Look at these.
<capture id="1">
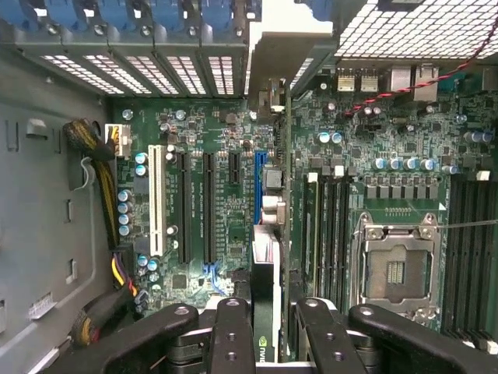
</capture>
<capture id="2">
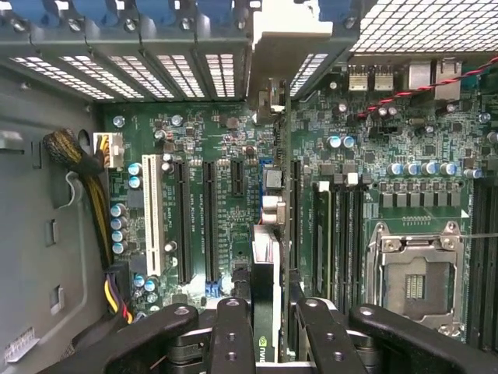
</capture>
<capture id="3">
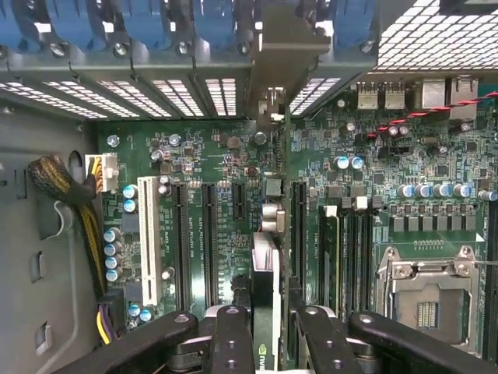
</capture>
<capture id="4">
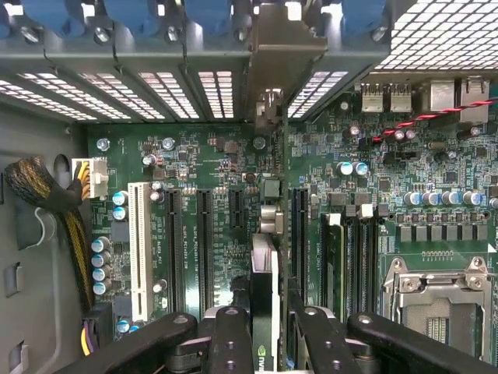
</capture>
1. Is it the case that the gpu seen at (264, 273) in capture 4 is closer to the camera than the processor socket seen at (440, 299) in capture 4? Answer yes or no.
yes
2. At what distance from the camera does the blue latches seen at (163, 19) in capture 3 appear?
approximately 86 mm
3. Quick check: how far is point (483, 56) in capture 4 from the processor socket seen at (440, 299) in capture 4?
approximately 150 mm
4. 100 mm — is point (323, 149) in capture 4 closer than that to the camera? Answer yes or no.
no
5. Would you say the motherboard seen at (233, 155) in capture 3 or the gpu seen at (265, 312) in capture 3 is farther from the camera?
the motherboard
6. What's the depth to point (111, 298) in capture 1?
approximately 194 mm
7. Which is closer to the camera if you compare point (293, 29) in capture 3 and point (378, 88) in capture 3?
point (293, 29) in capture 3
